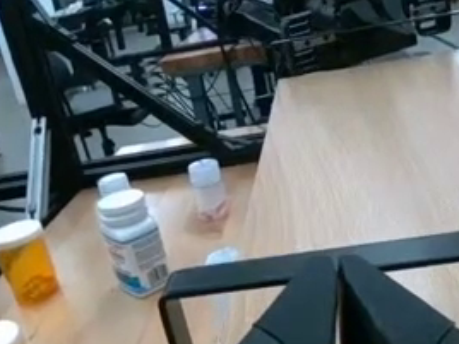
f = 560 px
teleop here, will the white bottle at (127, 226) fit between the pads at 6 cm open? yes
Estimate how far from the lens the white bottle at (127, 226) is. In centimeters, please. 45.5
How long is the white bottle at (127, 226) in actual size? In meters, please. 0.092
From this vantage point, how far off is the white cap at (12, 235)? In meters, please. 0.477
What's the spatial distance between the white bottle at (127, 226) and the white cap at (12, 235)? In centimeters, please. 10.8
